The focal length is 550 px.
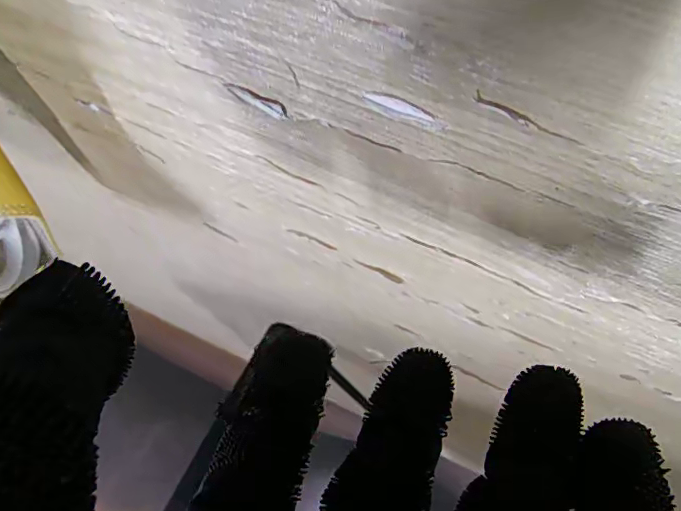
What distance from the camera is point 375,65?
12.5cm

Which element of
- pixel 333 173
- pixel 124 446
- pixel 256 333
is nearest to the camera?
pixel 333 173

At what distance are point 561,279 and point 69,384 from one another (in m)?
0.13

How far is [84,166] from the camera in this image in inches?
10.61

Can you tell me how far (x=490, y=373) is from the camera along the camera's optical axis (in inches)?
9.51

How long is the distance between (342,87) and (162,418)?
0.45 metres

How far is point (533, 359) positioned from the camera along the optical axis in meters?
0.21

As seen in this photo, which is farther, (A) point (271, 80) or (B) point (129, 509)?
(B) point (129, 509)

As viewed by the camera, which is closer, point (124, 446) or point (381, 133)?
point (381, 133)

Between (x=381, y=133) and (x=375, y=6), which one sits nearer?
(x=375, y=6)

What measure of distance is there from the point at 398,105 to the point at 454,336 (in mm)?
122

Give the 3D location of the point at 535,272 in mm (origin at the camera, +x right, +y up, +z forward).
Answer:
(56, -5, 162)

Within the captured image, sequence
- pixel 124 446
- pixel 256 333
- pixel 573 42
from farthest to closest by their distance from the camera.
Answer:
pixel 124 446 → pixel 256 333 → pixel 573 42

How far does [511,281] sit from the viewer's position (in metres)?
0.17

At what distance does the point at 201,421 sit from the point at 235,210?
0.33 metres

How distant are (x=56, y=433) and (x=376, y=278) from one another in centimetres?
16.1

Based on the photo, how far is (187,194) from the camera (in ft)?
0.79

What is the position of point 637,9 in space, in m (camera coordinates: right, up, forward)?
(0.045, 0.037, 0.090)

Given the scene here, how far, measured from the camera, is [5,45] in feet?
0.65

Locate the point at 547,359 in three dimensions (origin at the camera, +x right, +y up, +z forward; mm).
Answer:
(75, -38, 202)

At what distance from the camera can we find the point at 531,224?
145 millimetres

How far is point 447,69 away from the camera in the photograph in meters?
0.12
